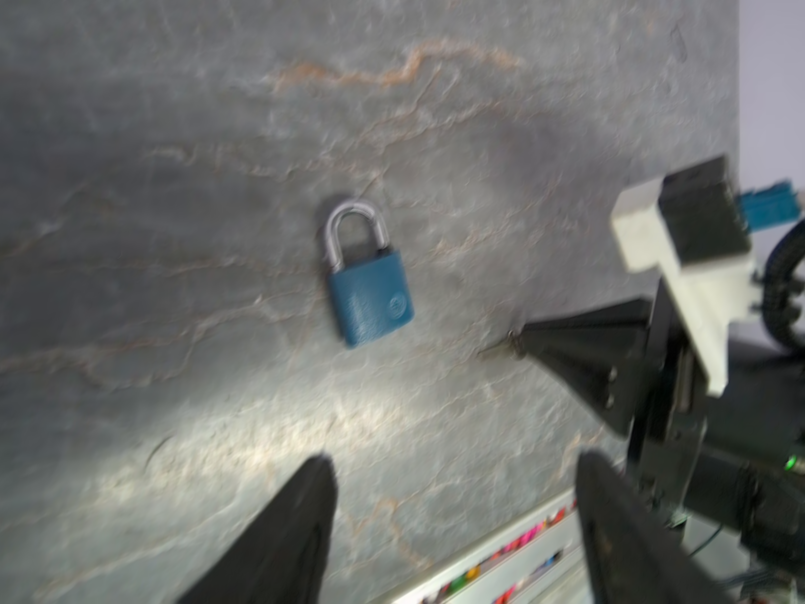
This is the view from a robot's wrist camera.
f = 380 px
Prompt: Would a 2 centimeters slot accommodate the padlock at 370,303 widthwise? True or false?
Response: false

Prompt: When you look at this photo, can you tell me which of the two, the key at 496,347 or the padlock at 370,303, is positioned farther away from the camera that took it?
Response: Comparing how far the key at 496,347 and the padlock at 370,303 are from the camera, the farther is the key.

